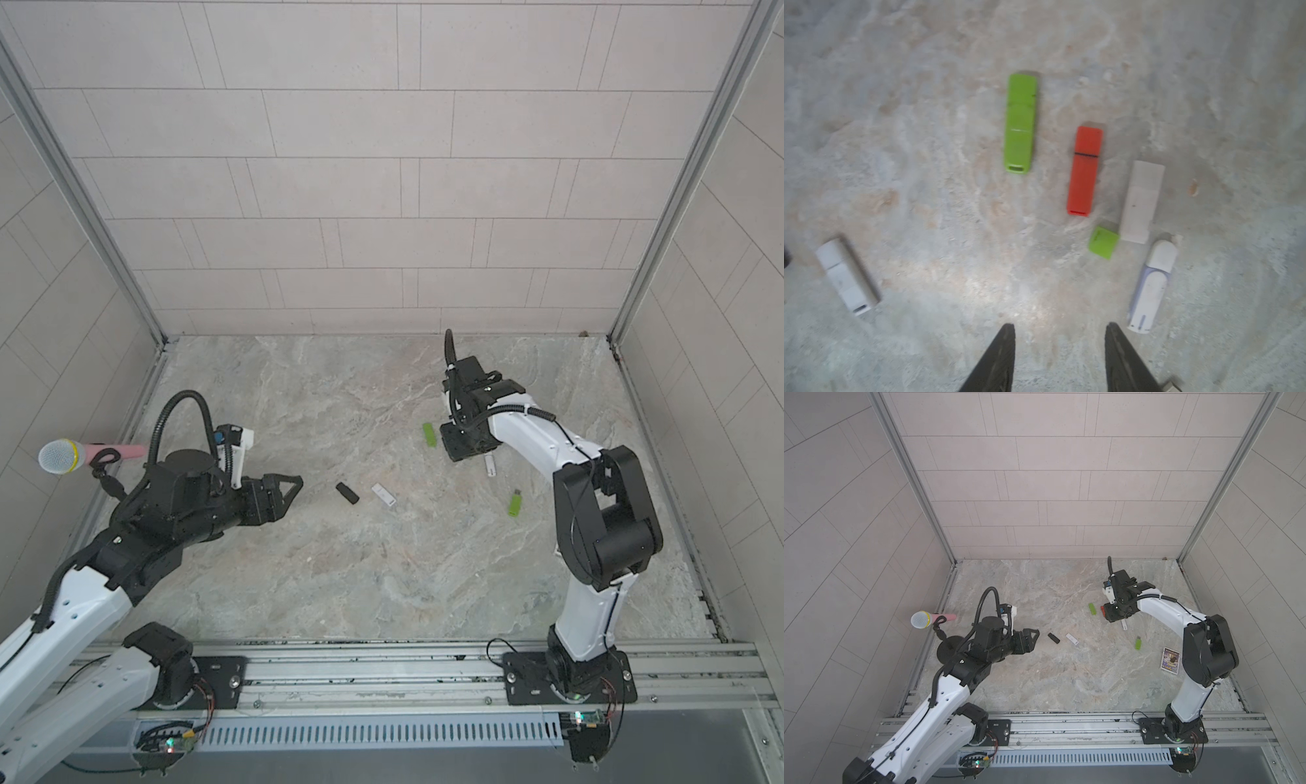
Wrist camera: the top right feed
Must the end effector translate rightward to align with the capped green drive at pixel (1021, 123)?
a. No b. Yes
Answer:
a. No
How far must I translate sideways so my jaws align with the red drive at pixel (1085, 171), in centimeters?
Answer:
right: 1.6 centimeters
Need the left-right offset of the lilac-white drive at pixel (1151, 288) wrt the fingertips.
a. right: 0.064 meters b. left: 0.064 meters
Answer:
a. right: 0.064 meters
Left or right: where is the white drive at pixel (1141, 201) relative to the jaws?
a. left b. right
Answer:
b. right
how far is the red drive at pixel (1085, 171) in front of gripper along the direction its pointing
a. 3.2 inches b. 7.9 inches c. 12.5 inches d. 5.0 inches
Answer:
a. 3.2 inches
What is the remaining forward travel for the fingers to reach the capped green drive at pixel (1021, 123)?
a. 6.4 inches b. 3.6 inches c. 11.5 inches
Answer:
b. 3.6 inches
